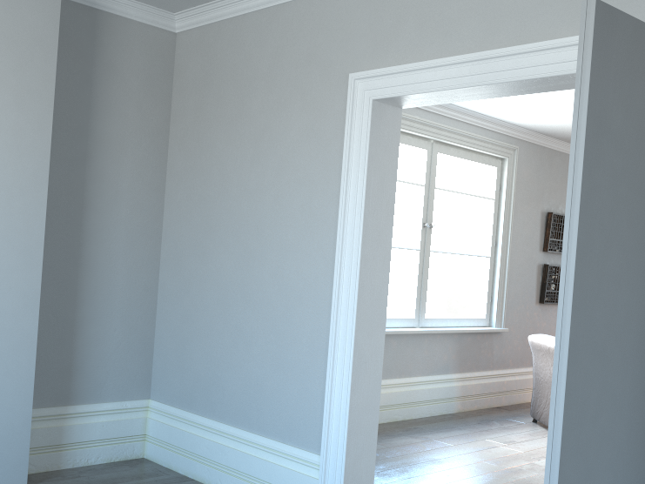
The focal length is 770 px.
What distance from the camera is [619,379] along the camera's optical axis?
2.32 meters

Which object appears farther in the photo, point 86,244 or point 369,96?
point 86,244

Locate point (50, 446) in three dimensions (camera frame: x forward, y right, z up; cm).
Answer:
(425, -153, -115)

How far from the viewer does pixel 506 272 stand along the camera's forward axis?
25.2 feet

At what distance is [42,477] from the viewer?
412cm

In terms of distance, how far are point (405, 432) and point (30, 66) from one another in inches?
154

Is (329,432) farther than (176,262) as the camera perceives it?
No

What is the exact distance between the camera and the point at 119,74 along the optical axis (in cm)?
454

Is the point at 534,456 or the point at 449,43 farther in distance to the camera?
the point at 534,456

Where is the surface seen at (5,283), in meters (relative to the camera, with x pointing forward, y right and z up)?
(3.80, -1.59, -0.21)

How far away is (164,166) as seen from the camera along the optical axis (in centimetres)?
479

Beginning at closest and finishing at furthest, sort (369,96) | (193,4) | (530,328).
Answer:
(369,96) → (193,4) → (530,328)

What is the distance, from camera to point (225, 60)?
4466 mm

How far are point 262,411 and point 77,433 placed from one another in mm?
1162

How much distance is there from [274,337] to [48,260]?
4.48 feet

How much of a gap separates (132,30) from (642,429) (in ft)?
11.7

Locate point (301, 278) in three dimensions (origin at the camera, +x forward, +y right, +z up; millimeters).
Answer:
(3908, -107, -188)

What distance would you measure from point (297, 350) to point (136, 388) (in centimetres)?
134

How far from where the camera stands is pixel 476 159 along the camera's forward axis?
734 centimetres

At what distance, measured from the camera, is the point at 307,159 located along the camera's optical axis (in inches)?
155

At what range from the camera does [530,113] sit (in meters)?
6.99

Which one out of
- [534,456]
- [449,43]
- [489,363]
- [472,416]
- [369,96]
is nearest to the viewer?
[449,43]

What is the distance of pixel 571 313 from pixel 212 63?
3.02 meters
